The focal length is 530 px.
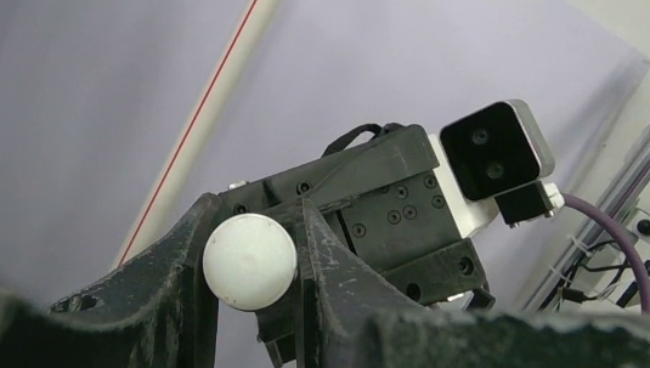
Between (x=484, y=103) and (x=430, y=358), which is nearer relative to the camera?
(x=430, y=358)

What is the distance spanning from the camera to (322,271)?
0.093 m

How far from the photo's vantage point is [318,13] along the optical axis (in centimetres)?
81.7

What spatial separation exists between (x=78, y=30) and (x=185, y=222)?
0.806 metres

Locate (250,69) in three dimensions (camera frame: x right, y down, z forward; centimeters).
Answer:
(-11.8, -18.0, 81.1)

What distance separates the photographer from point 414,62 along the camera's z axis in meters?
0.849

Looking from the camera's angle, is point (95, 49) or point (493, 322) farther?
point (95, 49)

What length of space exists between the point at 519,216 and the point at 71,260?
2.679ft

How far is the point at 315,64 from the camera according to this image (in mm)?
836

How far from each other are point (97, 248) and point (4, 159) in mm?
216

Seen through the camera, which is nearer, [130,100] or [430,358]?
[430,358]

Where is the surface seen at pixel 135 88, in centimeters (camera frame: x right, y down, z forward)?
(-30.5, -15.4, 81.3)

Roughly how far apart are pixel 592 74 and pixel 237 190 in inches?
32.81

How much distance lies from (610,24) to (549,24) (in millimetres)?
112

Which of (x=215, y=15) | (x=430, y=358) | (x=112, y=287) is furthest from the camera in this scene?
(x=215, y=15)

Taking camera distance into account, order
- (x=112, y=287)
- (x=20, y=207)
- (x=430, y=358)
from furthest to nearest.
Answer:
(x=20, y=207) → (x=112, y=287) → (x=430, y=358)

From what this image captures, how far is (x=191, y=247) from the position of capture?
102mm

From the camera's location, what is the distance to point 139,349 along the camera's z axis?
0.061m

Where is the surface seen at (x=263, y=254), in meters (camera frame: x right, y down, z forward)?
(-0.011, 0.013, 0.096)

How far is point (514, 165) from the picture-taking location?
0.849 feet

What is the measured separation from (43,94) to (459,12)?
0.689 m

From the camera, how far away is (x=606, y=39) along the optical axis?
884 millimetres

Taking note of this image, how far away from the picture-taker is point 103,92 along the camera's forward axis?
81.4 centimetres
